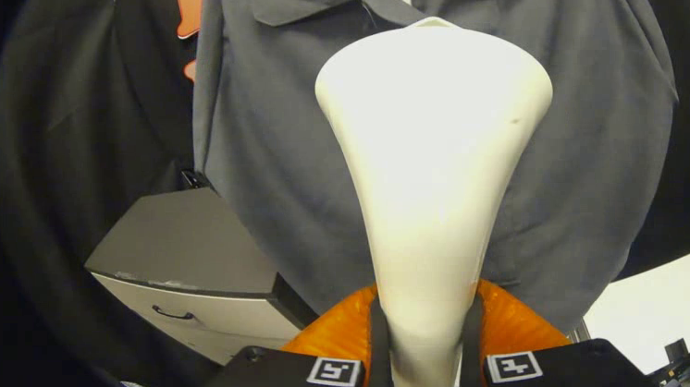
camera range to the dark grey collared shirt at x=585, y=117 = 0.179 m.
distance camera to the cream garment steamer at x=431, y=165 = 0.100 m.
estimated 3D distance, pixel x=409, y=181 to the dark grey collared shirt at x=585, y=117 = 0.199 m.
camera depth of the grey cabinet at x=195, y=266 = 0.424 m.
